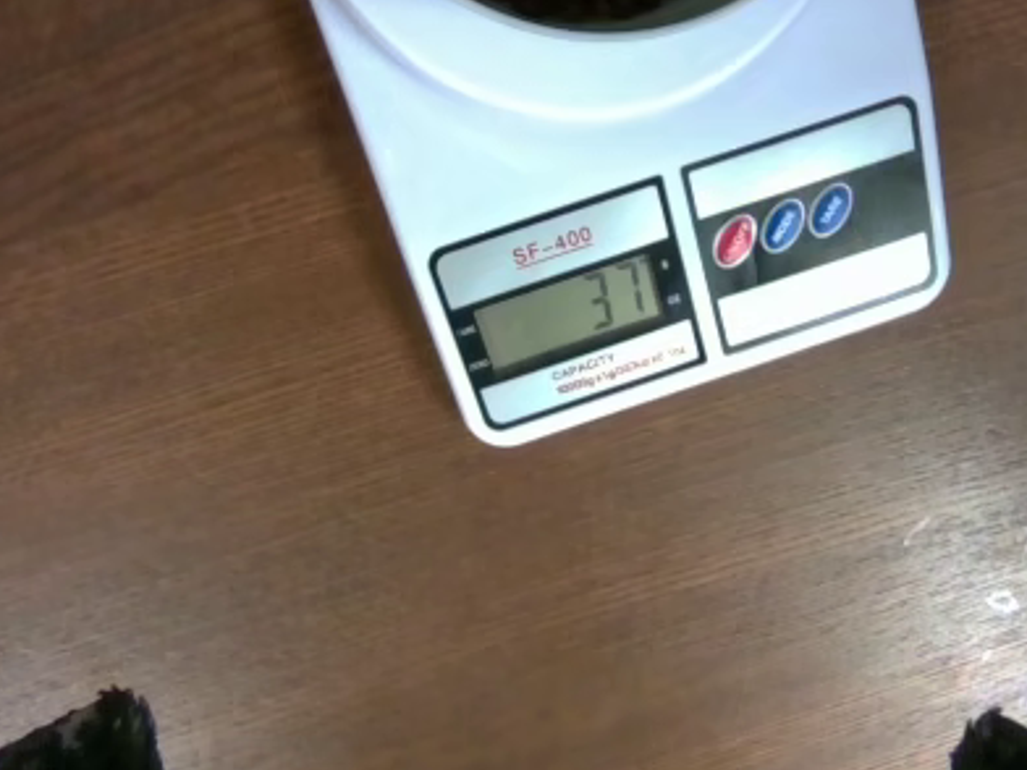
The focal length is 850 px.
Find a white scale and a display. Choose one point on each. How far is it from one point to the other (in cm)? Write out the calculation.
White scale: at (658, 179), depth ≈ 23.3 cm
Display: at (601, 299), depth ≈ 24.4 cm
Gap in the image plane ≈ 3.5 cm
Depth gap = 24.4 - 23.3 = 1.1 cm
Distance = √(gap in the image plane² + depth gap²) = √(3.5² + 1.1²) = 3.7 cm
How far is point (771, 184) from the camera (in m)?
0.24
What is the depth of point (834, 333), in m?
0.26
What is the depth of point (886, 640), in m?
0.30
